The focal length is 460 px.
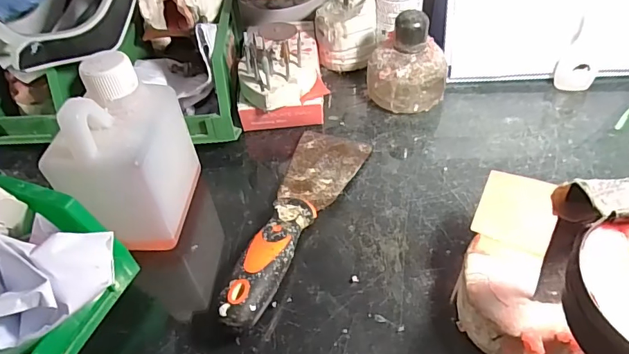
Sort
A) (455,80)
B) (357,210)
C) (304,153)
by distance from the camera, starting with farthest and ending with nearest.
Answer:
(455,80), (304,153), (357,210)

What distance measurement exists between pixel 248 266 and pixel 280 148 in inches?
6.17

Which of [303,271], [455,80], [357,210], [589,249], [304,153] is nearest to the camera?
[589,249]

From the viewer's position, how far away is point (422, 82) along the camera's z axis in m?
0.416

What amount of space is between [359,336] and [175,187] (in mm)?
171

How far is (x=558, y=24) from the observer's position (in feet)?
1.430

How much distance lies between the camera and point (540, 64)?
451 millimetres

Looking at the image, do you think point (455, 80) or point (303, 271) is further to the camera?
point (455, 80)

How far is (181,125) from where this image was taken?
355 mm

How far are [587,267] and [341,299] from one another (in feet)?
0.573

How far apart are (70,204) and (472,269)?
244mm

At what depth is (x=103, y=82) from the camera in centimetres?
29.9

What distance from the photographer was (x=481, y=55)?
1.491 feet

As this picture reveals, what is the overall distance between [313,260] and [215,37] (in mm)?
213

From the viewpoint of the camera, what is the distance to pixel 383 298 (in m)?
0.312

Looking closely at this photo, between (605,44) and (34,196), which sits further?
(605,44)

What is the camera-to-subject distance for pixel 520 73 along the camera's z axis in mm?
460

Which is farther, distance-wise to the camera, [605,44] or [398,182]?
[605,44]

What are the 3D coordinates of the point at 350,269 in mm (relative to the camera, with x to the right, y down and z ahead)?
(26, 67, 329)

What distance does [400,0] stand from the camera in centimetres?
45.4

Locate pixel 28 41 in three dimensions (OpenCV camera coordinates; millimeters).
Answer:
(-221, -104, 354)

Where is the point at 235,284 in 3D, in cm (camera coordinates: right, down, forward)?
(-5.1, 6.9, 29.3)
